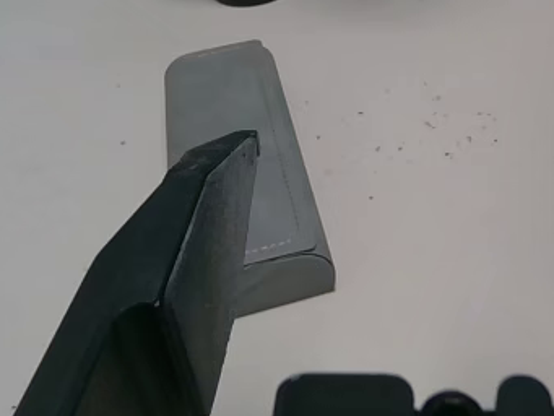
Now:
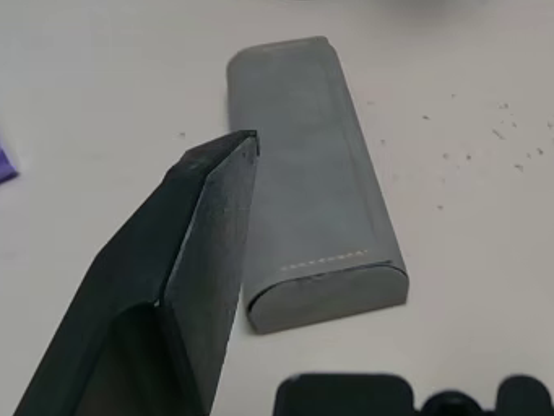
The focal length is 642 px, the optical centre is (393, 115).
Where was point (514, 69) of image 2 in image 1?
[448, 61]
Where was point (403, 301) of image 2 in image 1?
[331, 289]
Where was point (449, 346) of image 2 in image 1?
[375, 328]
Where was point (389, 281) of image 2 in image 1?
[313, 269]
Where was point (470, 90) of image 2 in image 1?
[404, 83]
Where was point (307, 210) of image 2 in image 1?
hidden
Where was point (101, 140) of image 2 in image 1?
[43, 154]
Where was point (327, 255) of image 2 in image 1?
[252, 247]
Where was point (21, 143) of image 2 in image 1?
out of view
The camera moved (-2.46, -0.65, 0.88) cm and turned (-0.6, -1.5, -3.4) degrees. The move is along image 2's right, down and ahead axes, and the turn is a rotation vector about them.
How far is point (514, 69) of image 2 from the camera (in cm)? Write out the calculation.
Same point in image 1: (448, 61)
Lens distortion: small
Without the rotation = (448, 61) rotated by (0.6, 1.5, 3.4) degrees = (468, 58)
Parallax in x = 468 - 514 = -46 px
Pixels from centre = 468 - 393 = 75 px
Depth = (focal length · move right - pixels from centre · move ahead) / parallax = (642 · (-2.46) - 75 · 0.88) / (-46) = (-1579.32 - 66) / (-46) = -1645.32 / (-46) = 35.8 cm
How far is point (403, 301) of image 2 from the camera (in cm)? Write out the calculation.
Same point in image 1: (331, 289)
Lens distortion: small
Without the rotation = (331, 289) rotated by (0.6, 1.5, 3.4) degrees = (338, 278)
Parallax in x = 338 - 403 = -65 px
Pixels from centre = 338 - 393 = -55 px
Depth = (focal length · move right - pixels from centre · move ahead) / parallax = (642 · (-2.46) - (-55) · 0.88) / (-65) = (-1579.32 - (-48.4)) / (-65) = -1530.92 / (-65) = 23.6 cm
